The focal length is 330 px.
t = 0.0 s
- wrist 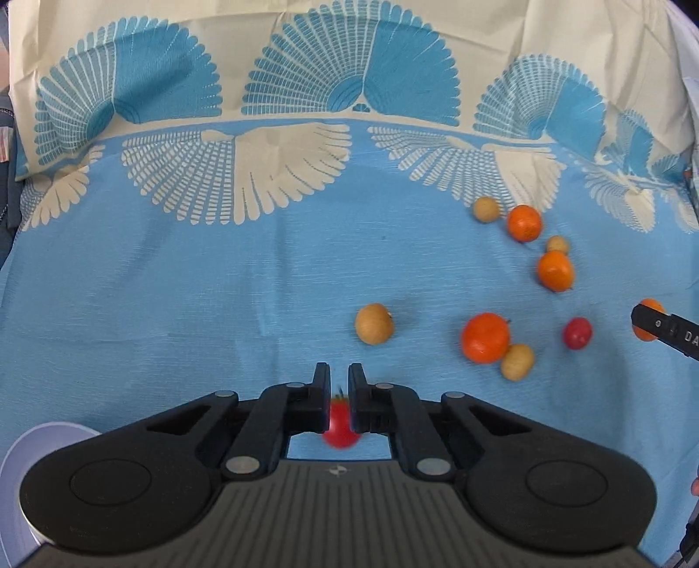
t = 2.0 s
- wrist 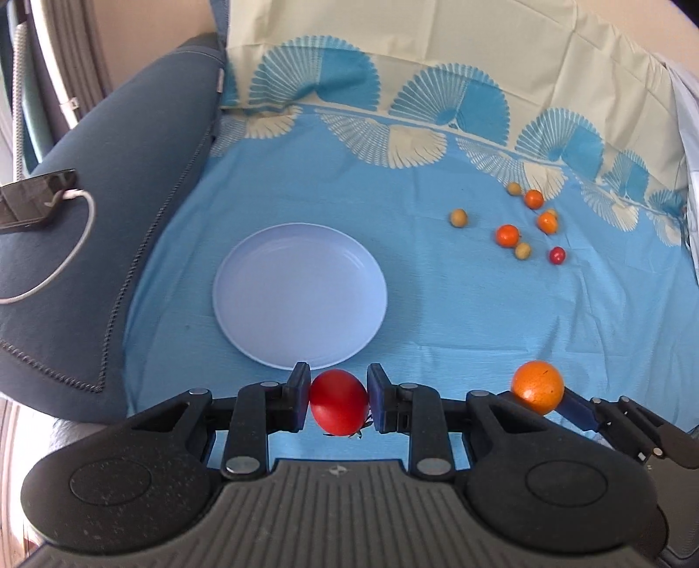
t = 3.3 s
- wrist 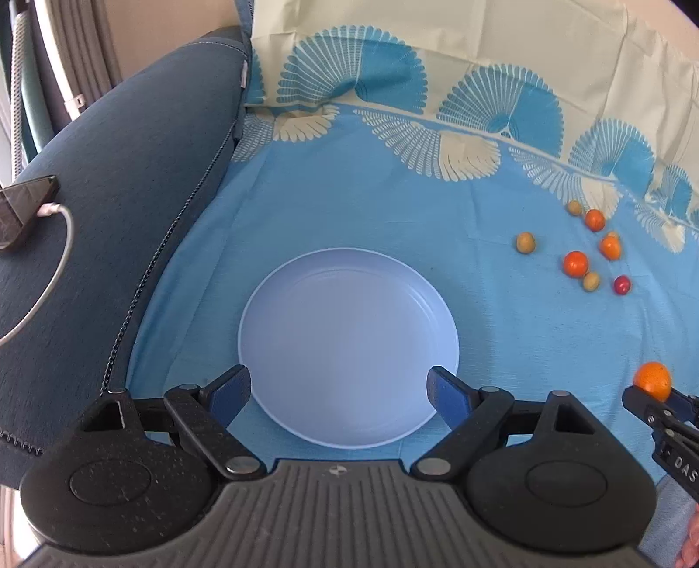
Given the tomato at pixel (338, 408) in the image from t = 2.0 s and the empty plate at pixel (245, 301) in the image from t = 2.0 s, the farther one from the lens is the empty plate.
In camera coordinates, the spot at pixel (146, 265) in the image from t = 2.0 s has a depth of 360 mm.
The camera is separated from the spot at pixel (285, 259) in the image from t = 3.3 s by 347 mm.
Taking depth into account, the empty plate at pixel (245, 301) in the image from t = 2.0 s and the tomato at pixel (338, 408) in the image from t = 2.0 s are 255 mm apart.
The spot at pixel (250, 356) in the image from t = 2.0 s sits 305 mm from the camera.
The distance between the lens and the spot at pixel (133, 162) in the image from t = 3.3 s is 250 mm.
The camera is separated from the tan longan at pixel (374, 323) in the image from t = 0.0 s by 214 mm.
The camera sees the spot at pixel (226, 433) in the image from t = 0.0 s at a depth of 79 mm.
